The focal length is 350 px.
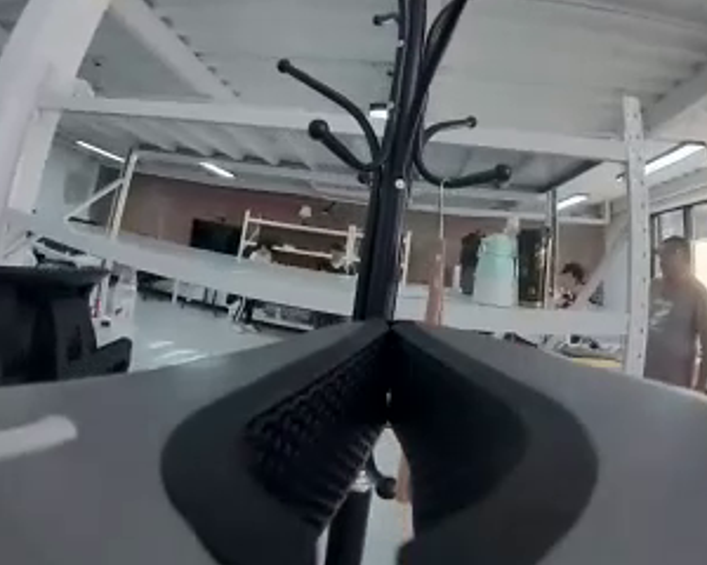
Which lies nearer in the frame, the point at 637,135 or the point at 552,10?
the point at 637,135

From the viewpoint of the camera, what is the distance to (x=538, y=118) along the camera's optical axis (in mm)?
2619

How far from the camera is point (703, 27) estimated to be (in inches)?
40.76

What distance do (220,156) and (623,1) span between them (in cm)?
214.0

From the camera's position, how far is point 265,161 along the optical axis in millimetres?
1436

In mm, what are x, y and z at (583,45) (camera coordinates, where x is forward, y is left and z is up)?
(1506, -1375, 1309)

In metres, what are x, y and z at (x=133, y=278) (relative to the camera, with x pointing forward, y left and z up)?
(1.473, 0.932, -0.036)

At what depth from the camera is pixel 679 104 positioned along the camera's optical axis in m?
1.670

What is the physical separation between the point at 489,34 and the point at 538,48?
353 mm

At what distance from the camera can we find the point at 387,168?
40.2 cm

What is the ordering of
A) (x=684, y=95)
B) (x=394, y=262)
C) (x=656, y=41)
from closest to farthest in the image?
(x=394, y=262) < (x=656, y=41) < (x=684, y=95)

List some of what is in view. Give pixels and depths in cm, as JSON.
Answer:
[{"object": "rack", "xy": [399, 156], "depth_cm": 39.6}]

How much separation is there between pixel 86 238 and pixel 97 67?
10.619 feet

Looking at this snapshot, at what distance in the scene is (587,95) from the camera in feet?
6.756

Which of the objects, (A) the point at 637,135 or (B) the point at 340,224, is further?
(B) the point at 340,224

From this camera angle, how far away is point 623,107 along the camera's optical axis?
0.687 meters

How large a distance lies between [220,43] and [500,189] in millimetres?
2277

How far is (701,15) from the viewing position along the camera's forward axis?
3.190ft
